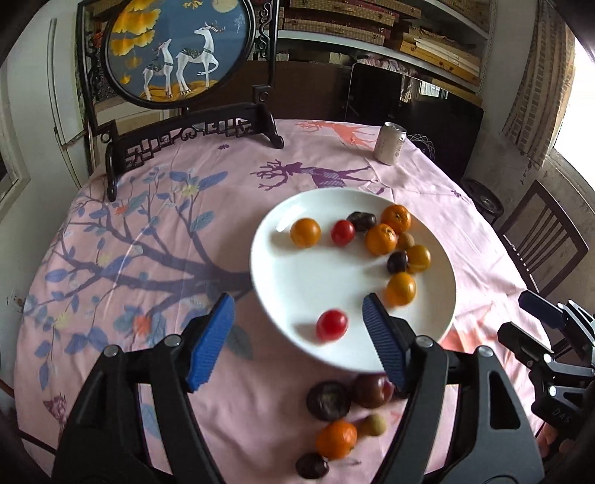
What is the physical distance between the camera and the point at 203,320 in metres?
0.089

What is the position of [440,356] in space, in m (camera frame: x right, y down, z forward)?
(0.051, 0.043, 0.061)

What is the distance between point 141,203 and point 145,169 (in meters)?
0.115

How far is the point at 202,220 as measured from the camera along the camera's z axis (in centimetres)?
31.0

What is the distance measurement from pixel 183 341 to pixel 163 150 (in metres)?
0.511

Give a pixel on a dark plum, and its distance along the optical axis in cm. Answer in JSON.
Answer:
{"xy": [397, 261], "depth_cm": 26.0}

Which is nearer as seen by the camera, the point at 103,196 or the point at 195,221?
the point at 195,221

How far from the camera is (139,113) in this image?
34.15 inches

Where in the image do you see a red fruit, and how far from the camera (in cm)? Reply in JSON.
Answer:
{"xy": [332, 325], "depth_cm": 19.4}

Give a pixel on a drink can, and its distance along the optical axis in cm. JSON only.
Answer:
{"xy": [389, 143], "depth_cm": 45.2}

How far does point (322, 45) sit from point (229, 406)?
1.422 m

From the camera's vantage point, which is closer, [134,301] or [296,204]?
[134,301]

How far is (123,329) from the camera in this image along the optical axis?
187 millimetres

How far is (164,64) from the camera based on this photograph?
0.279 m

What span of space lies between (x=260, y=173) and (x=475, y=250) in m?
0.419

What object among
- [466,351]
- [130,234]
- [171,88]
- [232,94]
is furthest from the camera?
[232,94]

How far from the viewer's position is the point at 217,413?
0.152m

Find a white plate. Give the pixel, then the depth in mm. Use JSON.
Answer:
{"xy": [298, 287], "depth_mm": 250}

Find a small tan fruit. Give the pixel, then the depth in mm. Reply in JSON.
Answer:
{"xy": [375, 424], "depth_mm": 140}

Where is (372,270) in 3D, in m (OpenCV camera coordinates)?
(0.094, 0.043, 0.274)

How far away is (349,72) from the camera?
3.042ft

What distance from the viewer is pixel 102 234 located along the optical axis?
27.4cm

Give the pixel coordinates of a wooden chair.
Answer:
(543, 238)
